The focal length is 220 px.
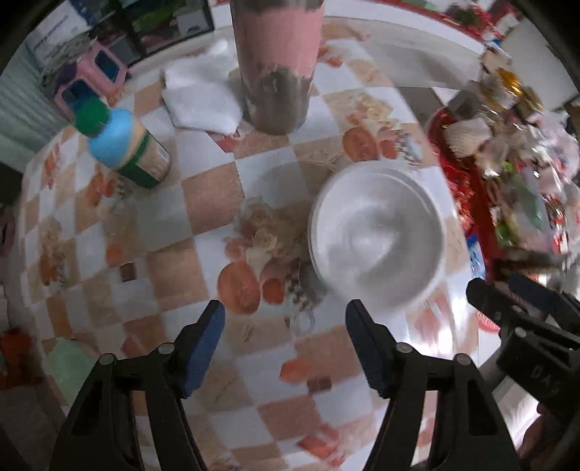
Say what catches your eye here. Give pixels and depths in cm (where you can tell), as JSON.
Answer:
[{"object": "white bowl", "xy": [377, 232], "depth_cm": 21.0}, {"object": "folded white cloth", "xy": [199, 98], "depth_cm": 18.8}, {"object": "green-capped bottle", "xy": [123, 145], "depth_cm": 13.2}, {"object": "checked tablecloth", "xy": [210, 196], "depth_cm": 21.3}, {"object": "tall pink flask", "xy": [277, 54]}]

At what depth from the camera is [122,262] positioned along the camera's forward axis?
204mm

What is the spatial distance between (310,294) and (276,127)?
17.4 cm

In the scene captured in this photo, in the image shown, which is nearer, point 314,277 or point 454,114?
point 314,277

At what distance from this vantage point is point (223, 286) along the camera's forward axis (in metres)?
0.206

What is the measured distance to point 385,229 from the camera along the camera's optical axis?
8.24 inches

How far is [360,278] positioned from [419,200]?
9.4 cm

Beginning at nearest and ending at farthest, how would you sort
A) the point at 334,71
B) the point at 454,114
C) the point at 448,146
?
the point at 334,71, the point at 448,146, the point at 454,114

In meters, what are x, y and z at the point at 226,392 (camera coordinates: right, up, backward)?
(-0.062, -0.155, -0.195)

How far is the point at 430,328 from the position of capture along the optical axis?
0.665 feet

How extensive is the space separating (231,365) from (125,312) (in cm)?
13.4

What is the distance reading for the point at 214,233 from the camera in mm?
210

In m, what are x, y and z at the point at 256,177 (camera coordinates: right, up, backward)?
(-0.029, 0.071, -0.217)

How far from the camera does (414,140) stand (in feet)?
0.719

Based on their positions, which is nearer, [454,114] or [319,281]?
[319,281]

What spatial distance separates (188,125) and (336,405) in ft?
1.173

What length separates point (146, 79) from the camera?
0.225 metres

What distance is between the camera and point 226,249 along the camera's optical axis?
20.9cm
